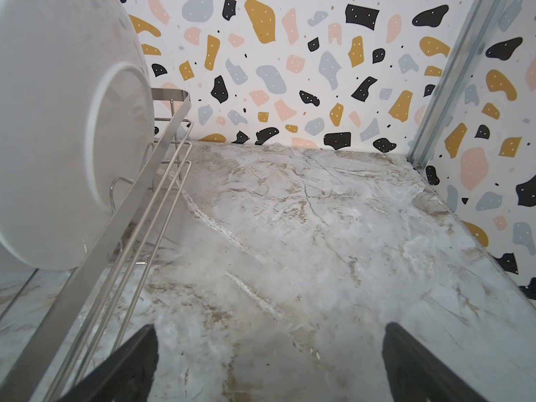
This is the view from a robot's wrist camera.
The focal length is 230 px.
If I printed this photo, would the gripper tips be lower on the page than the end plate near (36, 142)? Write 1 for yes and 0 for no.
1.
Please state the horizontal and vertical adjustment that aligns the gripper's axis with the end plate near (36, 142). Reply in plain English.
Just 0.119 m left and 0.061 m up.
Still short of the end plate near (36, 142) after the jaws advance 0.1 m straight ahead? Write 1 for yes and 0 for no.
0
